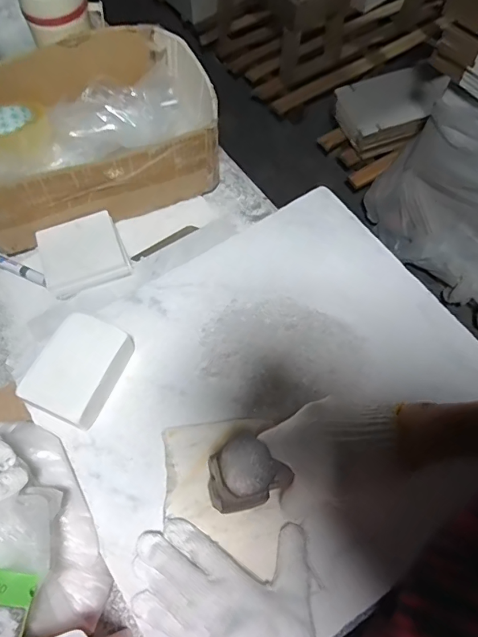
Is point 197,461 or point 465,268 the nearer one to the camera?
point 197,461

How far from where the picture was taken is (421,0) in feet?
6.634

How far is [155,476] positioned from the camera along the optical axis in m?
0.418

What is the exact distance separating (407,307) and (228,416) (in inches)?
9.79

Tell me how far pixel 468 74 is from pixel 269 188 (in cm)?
84.7

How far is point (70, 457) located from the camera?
0.424 meters

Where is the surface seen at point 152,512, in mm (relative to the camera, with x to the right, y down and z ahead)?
(-85, 192, 401)

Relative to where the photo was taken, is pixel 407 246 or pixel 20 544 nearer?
pixel 20 544

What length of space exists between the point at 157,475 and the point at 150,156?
383mm

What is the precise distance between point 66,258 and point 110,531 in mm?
343

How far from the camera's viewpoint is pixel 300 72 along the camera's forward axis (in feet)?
6.252

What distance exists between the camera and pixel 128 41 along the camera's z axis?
65.5 centimetres

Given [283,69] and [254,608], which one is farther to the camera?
[283,69]

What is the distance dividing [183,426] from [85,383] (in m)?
0.111

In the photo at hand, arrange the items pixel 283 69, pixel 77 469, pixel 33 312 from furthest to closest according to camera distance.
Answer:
pixel 283 69 > pixel 33 312 > pixel 77 469

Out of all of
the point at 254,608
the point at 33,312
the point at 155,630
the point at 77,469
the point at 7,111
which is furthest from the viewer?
the point at 7,111

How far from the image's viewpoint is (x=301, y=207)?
1.948 ft

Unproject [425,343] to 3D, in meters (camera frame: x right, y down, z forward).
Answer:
(0.212, 0.032, 0.500)

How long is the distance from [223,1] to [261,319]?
1949mm

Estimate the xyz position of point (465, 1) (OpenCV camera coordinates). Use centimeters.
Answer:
(48.2, -66.7, 103.3)

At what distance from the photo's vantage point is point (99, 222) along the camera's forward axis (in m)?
0.578

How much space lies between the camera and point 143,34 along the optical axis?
0.645m

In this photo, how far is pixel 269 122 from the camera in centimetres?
207.3
